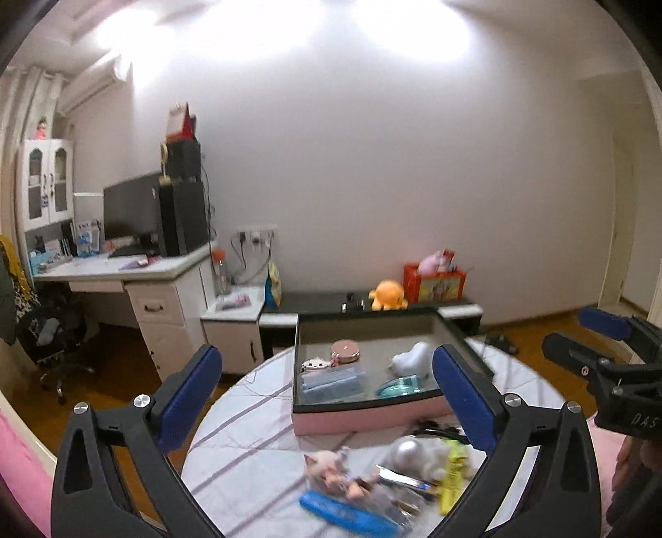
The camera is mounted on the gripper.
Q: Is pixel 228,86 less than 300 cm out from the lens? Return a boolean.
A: True
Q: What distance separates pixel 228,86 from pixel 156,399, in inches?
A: The distance is about 65.3 in.
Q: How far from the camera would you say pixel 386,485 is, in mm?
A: Close to 196 mm.
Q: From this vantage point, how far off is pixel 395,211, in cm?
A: About 140.1 cm.
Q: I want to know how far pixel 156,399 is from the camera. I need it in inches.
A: Roughly 2.5 in.
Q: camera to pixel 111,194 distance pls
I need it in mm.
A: It's 1150 mm away.
